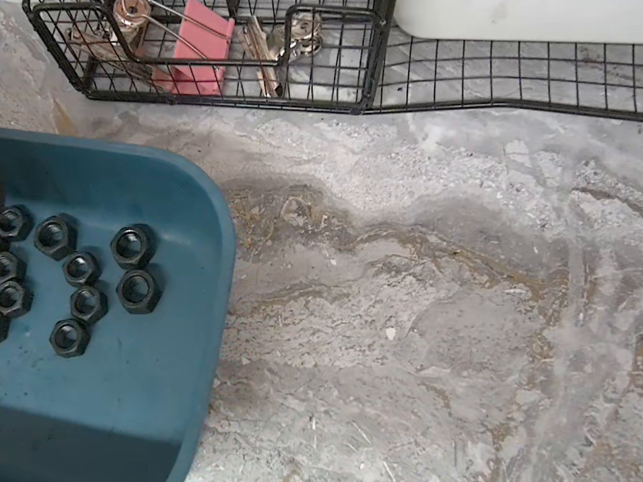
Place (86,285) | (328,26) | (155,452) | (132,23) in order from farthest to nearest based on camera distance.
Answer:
(328,26), (132,23), (86,285), (155,452)

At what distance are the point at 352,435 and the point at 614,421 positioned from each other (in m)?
0.123

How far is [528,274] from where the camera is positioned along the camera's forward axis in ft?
0.923

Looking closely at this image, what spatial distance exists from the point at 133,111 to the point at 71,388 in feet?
0.555

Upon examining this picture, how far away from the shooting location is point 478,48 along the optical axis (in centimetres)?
33.0

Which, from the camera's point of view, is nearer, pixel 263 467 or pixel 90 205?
pixel 263 467

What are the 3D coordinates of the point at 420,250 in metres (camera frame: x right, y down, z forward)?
(0.051, 0.006, 0.284)

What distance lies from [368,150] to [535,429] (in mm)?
164

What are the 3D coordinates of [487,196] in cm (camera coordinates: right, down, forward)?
(8.9, -2.2, 29.7)

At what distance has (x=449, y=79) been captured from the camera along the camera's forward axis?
1.016ft

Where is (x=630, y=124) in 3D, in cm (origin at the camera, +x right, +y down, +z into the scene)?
(16.8, -5.9, 31.6)

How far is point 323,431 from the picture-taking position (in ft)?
0.808

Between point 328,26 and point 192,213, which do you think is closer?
point 192,213

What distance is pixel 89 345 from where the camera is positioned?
25.4cm

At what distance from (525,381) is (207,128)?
8.78 inches

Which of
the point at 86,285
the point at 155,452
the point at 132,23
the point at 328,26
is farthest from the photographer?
the point at 328,26

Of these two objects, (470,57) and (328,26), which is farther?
(328,26)

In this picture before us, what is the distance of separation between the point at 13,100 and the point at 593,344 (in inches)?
14.77

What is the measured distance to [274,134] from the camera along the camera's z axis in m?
0.310

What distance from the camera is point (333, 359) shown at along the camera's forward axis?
26.0 cm

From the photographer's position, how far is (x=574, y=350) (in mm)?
267

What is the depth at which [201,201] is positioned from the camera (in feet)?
0.776

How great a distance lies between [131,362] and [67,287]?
0.190 feet
